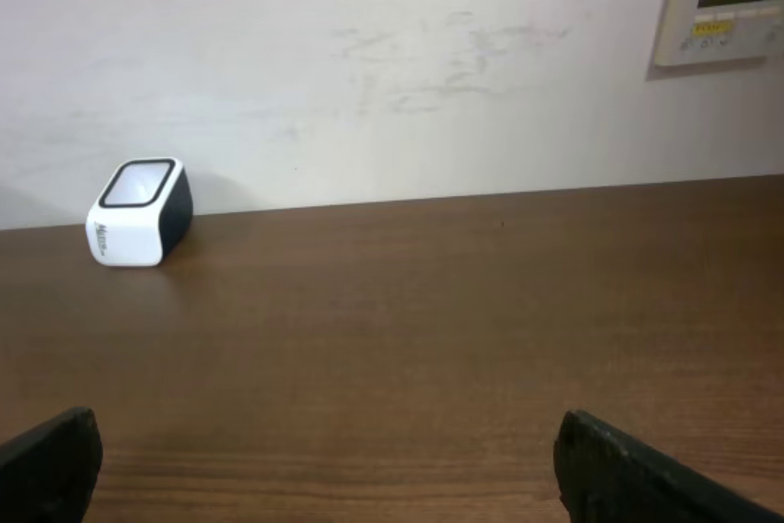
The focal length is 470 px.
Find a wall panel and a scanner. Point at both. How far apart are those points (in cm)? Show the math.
Wall panel: pixel (722, 31), depth ≈ 50.5 cm
Scanner: pixel (138, 214), depth ≈ 50.9 cm
Gap in the image plane ≈ 66.2 cm
Depth gap = 50.9 - 50.5 = 0.4 cm
Straight-line distance = sqrt(gap in the image plane^2 + depth gap^2) = sqrt(66.2^2 + 0.4^2) = 66.2 cm
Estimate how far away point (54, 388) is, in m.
0.371
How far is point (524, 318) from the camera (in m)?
0.387
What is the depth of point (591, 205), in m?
0.556
